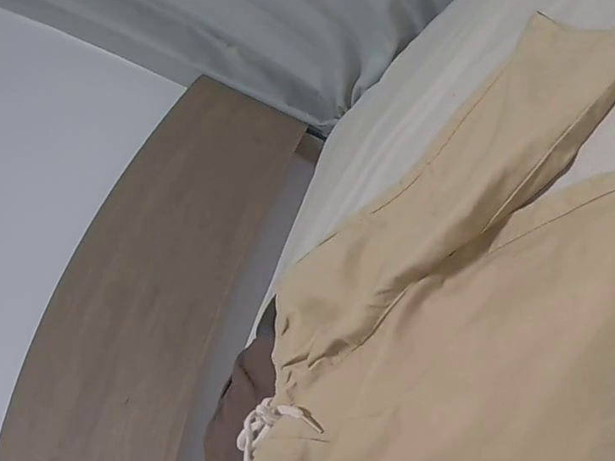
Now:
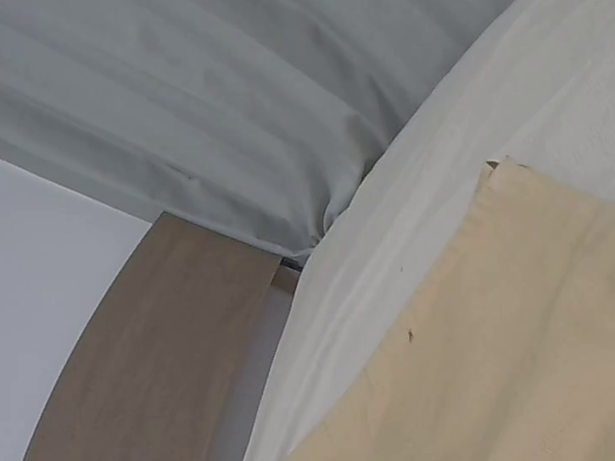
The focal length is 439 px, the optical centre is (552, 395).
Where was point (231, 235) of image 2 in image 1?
[263, 100]
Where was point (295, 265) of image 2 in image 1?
[320, 133]
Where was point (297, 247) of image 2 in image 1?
[323, 116]
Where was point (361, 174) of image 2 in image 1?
[395, 51]
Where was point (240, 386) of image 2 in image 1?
[264, 233]
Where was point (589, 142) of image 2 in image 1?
[598, 6]
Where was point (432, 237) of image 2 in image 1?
[480, 71]
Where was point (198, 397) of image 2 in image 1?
[226, 238]
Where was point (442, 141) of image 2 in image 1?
[485, 17]
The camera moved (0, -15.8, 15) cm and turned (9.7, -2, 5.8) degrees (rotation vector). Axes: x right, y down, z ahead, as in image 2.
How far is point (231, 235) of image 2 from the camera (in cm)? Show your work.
Match in image 1: (263, 100)
Lens distortion: too large to triangulate
Estimated depth ≈ 104.1 cm
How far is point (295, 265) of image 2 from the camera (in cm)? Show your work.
Match in image 1: (320, 133)
Lens distortion: too large to triangulate
Estimated depth ≈ 118.9 cm
